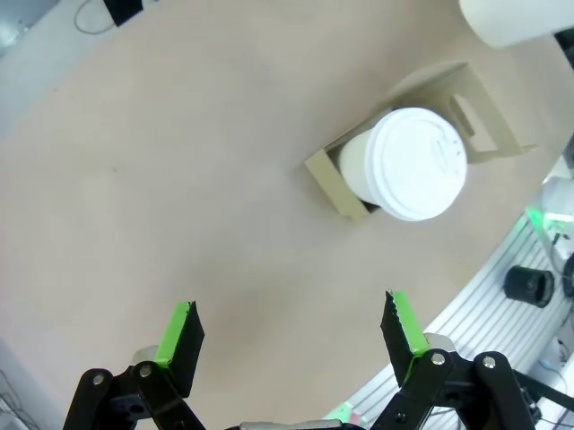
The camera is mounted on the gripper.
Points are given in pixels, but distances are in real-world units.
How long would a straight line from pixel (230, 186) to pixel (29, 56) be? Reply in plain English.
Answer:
Estimated: 146.9 centimetres.
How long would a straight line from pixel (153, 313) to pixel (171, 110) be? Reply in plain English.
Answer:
Estimated: 25.2 centimetres.
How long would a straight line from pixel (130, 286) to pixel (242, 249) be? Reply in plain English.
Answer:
Estimated: 14.9 centimetres.
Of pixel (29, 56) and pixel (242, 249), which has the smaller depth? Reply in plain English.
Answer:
Pretty sure it's pixel (242, 249).
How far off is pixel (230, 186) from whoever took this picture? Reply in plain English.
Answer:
Somewhere near 38.5 centimetres.
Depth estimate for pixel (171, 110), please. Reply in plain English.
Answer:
37.3 centimetres or so.
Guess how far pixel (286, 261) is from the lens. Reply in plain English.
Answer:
Around 39.5 centimetres.
